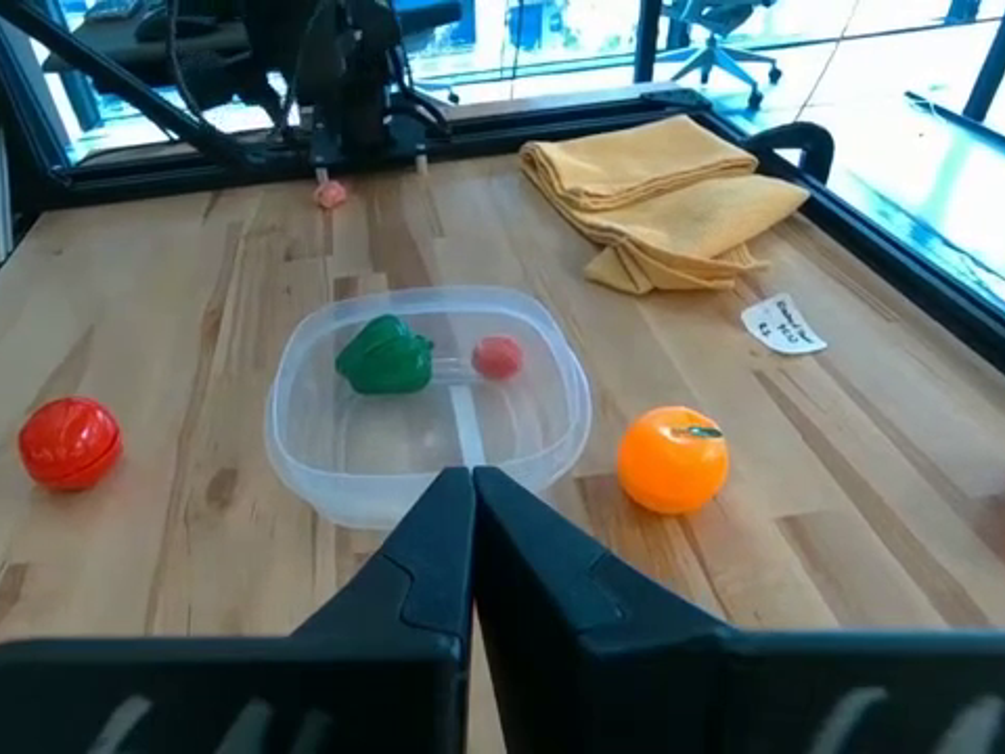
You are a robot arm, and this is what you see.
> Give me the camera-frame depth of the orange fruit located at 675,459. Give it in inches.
~12.8 inches.
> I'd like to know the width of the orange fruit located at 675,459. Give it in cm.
~5.3 centimetres.
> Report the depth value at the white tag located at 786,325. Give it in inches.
~18.3 inches.
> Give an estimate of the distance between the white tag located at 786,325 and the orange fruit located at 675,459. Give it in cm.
~20.6 centimetres.
